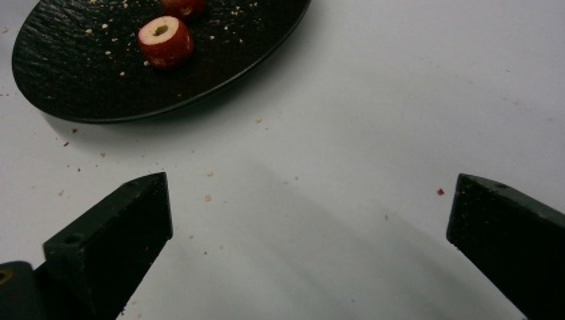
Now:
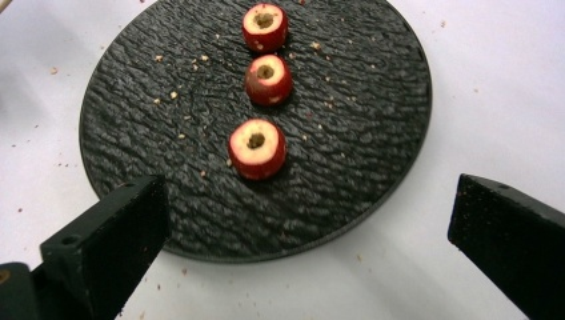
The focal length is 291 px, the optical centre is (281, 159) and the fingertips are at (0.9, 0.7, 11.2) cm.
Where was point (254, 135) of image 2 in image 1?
[159, 27]
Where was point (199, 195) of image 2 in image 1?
[107, 74]
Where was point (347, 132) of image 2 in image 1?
[247, 27]
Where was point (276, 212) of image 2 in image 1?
[183, 87]
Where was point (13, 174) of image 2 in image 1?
out of view
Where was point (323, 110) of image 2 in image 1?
[230, 17]
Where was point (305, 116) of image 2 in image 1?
[215, 24]
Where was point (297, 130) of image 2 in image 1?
[207, 34]
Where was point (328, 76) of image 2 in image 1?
out of view
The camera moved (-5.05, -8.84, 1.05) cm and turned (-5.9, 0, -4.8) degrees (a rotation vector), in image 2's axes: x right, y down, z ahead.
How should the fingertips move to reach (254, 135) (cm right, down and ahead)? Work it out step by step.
Same point in image 1: (159, 27)
Lens distortion: small
Corrected for the turn = (159, 27) rotated by (5.9, 0, 4.8) degrees = (166, -22)
Disparity in y = -22 - 135 = -157 px
Pixels from centre = -22 - 159 = -181 px
Depth = (focal length * move down - pixels from centre * move ahead) / disparity = (291 * (-8.84) - (-181) * 1.05) / (-157) = (-2572.44 - (-190.05)) / (-157) = -2382.39 / (-157) = 15.2 cm
Right of the camera = (x - centre x) * depth / focal length = (254 - 281) * 15.2 / 291 = -1.4 cm
Down from the camera = (y - centre y) * depth / focal length = (135 - 159) * 15.2 / 291 = -1.3 cm
Offset = (right, down, depth) - fingertips = (-1.4, -1.3, 15.2) - (0.9, 0.7, 11.2) = (-2.3, -2.0, 4.0) cm
Is that point where the fingertips would close? no
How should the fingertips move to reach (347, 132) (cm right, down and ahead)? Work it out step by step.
Same point in image 1: (247, 27)
Lens distortion: small
Corrected for the turn = (247, 27) rotated by (5.9, 0, 4.8) degrees = (258, -14)
Disparity in y = -14 - 132 = -146 px
Pixels from centre = -14 - 159 = -173 px
Depth = (focal length * move down - pixels from centre * move ahead) / disparity = (291 * (-8.84) - (-173) * 1.05) / (-146) = (-2572.44 - (-181.65)) / (-146) = -2390.79 / (-146) = 16.4 cm
Right of the camera = (x - centre x) * depth / focal length = (347 - 281) * 16.4 / 291 = 3.7 cm
Down from the camera = (y - centre y) * depth / focal length = (132 - 159) * 16.4 / 291 = -1.5 cm
Offset = (right, down, depth) - fingertips = (3.7, -1.5, 16.4) - (0.9, 0.7, 11.2) = (2.8, -2.2, 5.2) cm
Is that point where the fingertips would close? no
